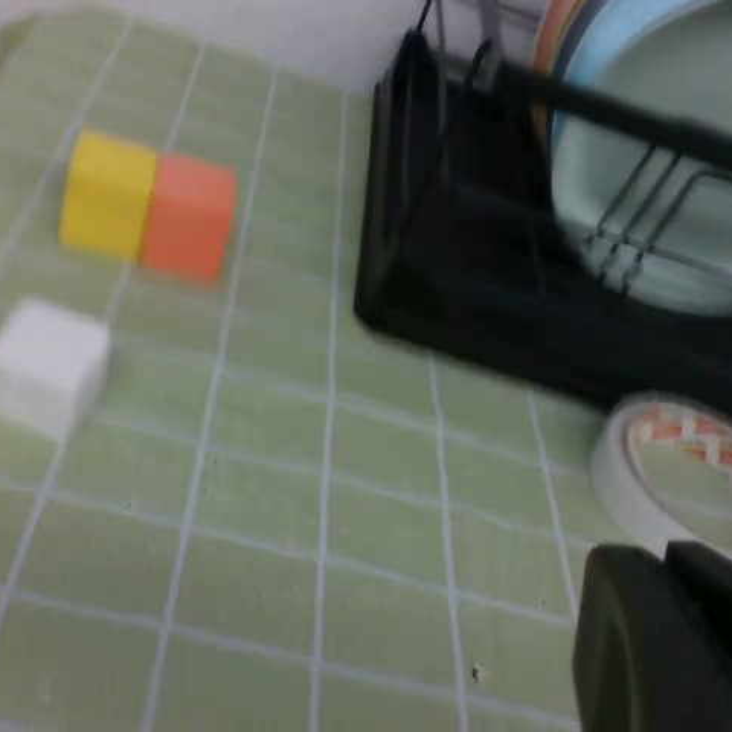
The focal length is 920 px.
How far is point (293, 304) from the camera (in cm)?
44.8
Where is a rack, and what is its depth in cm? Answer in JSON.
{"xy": [455, 292], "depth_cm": 43.5}
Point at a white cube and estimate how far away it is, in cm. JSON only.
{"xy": [44, 368], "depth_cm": 32.4}
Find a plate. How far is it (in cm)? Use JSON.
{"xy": [680, 84], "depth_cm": 47.9}
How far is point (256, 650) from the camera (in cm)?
29.5
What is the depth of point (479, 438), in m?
0.41
